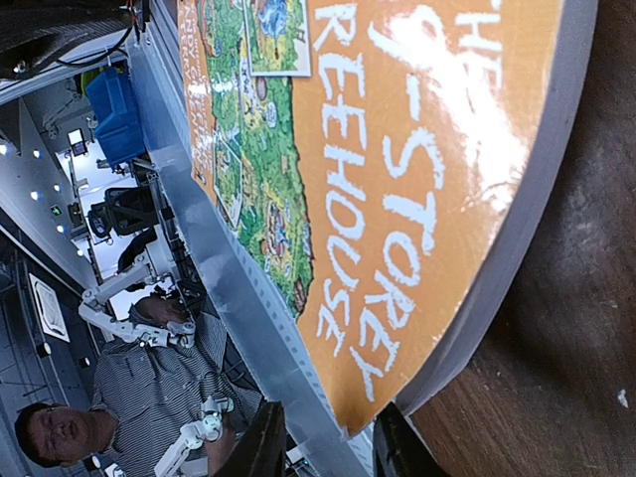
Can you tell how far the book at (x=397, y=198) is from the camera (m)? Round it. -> 0.07 m
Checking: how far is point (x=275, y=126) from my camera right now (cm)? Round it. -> 10 cm
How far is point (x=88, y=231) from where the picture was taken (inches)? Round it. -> 121 in
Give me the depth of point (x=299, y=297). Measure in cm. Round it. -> 12 cm
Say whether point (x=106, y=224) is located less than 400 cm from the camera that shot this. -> Yep
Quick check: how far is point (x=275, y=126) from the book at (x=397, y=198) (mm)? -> 54 mm
